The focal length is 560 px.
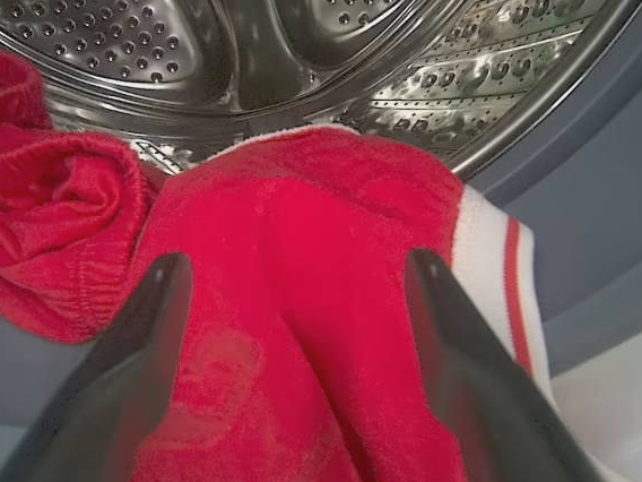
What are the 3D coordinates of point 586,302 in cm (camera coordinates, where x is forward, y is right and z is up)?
(14.3, 6.6, -1.5)

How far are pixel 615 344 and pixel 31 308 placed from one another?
0.548 ft

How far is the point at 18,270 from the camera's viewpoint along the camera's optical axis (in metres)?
0.168

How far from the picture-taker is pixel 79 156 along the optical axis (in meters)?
0.178

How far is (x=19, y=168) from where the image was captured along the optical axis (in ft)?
0.579

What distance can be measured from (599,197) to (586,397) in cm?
5.9

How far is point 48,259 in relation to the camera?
171mm

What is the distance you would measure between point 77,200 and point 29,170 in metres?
0.020

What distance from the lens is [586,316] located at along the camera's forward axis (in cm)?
14.2

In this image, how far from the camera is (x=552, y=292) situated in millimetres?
152

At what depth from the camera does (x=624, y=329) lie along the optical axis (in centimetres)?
13.7

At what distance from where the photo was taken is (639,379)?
0.537 feet

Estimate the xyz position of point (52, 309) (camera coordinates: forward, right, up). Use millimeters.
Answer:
(174, -86, -22)

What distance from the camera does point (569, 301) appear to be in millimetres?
146

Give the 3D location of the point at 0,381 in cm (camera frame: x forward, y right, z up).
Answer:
(17.1, -10.0, -4.4)
